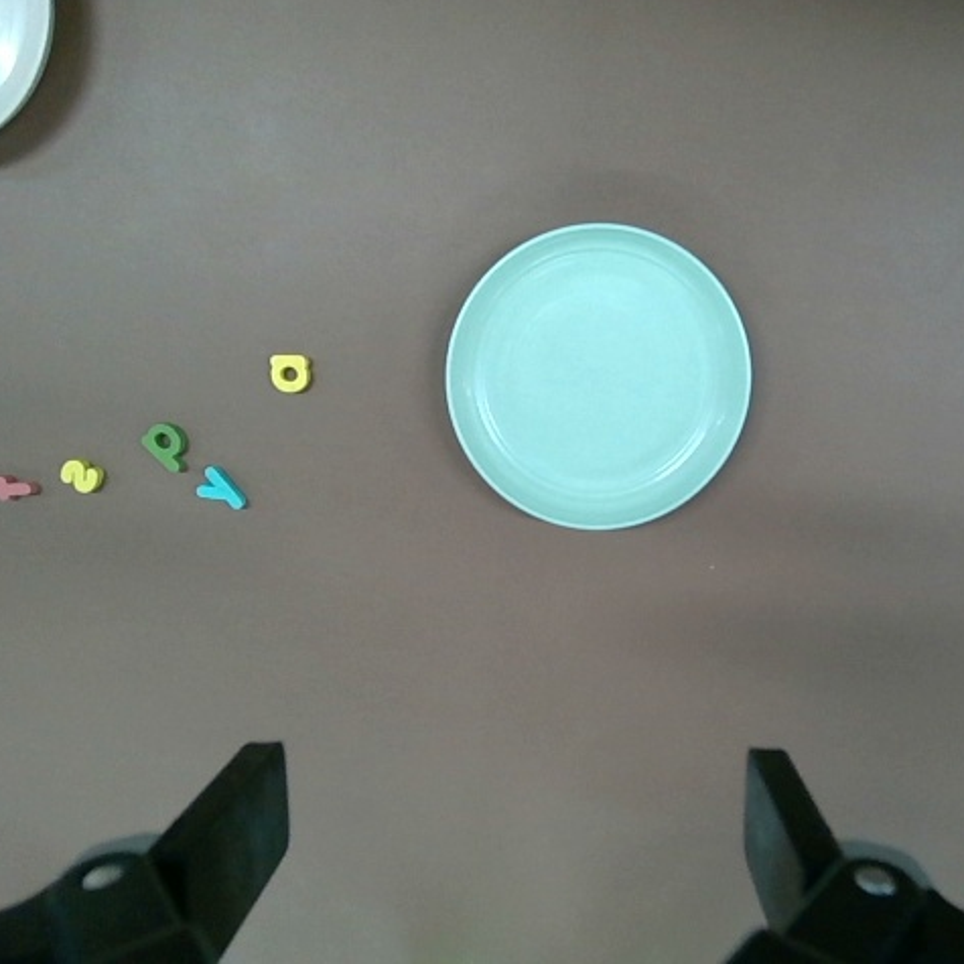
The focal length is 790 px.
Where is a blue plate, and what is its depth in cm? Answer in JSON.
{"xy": [599, 354], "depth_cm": 52.5}
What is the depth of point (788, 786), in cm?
13.0
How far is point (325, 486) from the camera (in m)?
0.553
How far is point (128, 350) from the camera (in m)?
0.533
